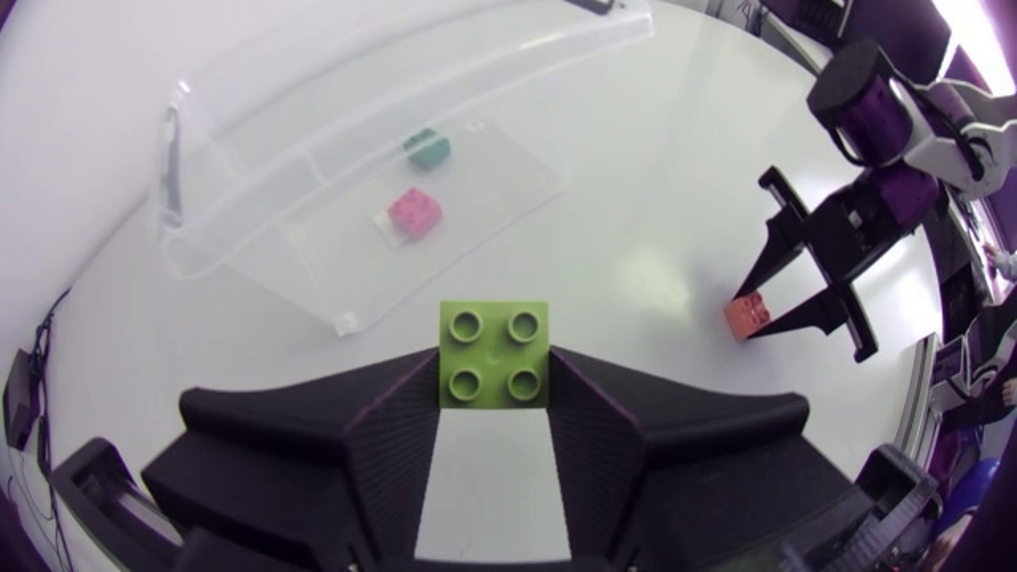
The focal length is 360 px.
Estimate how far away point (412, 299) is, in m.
0.267
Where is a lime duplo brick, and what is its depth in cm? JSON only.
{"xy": [494, 353], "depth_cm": 10.4}
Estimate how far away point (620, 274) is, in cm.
27.4
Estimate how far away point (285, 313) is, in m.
0.260
